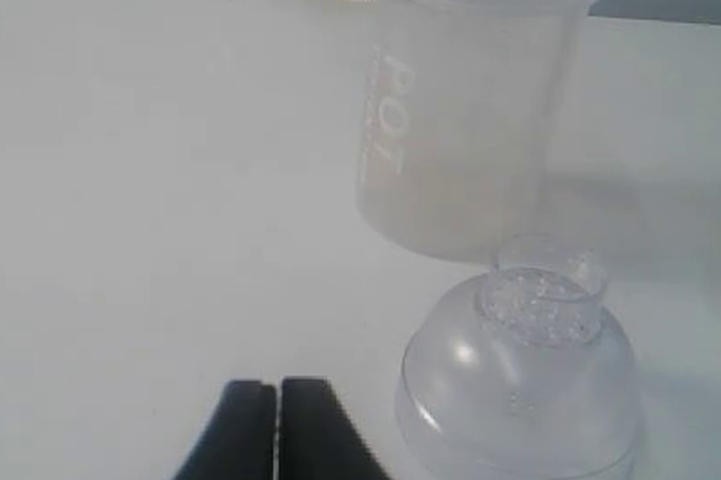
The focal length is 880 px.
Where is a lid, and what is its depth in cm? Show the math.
Location: (520, 396)
Edge pixels: (398, 391), (637, 391)
Size in pixels = 637 − 398 = 239 px
Real size ≈ 8.4 cm
Depth = focal length × real size ÷ size in pixels = 880 × 8.4 ÷ 239 = 30.9 cm
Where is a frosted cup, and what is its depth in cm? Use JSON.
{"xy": [479, 88], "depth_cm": 37.4}
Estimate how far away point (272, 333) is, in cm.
37.9
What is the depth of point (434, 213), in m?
0.412
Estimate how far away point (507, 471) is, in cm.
30.5
